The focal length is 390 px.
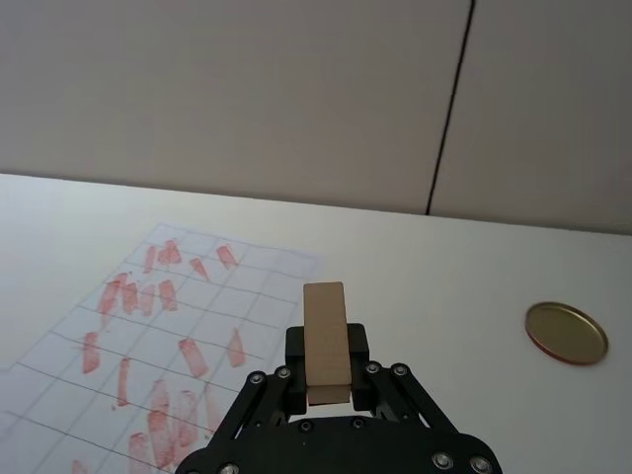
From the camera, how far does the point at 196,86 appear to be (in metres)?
0.443

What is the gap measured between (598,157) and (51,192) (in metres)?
0.661

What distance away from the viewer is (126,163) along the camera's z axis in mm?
510

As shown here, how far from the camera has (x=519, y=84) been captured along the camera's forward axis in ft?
1.298

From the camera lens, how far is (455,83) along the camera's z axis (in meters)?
0.407

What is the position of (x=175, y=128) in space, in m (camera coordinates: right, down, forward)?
(-0.175, -0.133, 0.475)

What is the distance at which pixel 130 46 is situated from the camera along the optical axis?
0.430m

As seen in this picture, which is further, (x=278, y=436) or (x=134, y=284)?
(x=134, y=284)

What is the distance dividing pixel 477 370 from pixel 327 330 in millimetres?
228

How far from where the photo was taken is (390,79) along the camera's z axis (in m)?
0.410

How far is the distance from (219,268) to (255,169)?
0.479ft

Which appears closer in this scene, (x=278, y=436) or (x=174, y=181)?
(x=278, y=436)

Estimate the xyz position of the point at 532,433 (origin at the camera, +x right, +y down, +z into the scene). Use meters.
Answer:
(0.165, 0.151, 0.295)

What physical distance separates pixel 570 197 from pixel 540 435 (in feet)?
0.929

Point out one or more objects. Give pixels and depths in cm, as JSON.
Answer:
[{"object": "gold disc", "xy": [565, 333], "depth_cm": 35.7}, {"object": "stamp", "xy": [326, 341], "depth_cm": 15.7}]

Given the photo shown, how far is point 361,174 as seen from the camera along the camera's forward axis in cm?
47.3

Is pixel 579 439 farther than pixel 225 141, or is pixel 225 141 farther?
pixel 225 141

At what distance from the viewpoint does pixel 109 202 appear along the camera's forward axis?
0.485 metres
